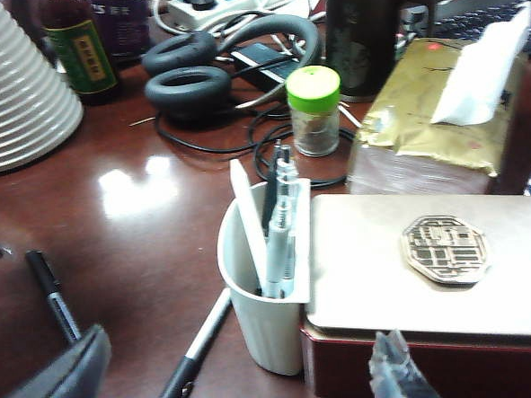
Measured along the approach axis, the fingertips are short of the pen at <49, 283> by 190mm.
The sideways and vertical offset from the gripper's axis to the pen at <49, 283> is 175mm to the left and 129mm down.
